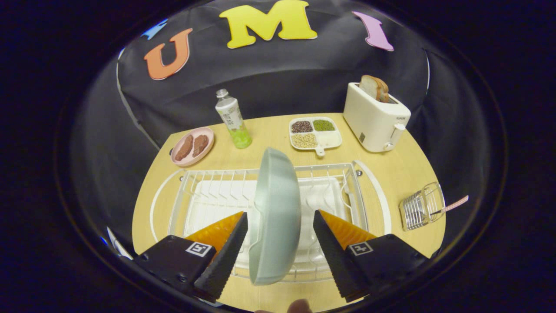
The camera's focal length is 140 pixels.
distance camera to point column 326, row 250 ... 87 mm
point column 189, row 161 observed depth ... 412 mm
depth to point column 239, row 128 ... 395 mm
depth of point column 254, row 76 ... 435 mm
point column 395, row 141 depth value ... 323 mm
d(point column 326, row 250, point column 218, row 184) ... 347 mm
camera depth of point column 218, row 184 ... 359 mm
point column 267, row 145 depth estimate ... 460 mm
